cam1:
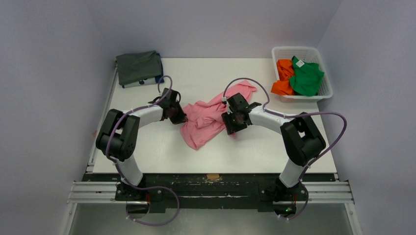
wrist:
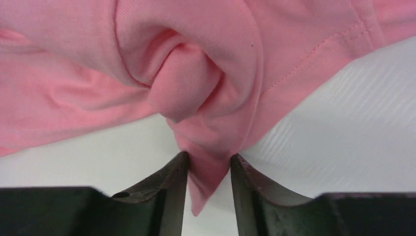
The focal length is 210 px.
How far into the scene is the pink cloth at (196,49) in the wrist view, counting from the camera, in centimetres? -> 10.2 centimetres
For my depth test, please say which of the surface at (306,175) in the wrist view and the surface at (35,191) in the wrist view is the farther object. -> the surface at (306,175) in the wrist view
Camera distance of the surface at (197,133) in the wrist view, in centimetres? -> 12.9 centimetres
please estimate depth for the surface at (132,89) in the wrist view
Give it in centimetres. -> 12.6 centimetres
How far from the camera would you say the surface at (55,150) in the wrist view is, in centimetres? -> 16.6 centimetres
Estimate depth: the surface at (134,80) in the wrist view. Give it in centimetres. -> 11.3 centimetres
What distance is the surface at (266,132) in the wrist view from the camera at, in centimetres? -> 13.6 centimetres
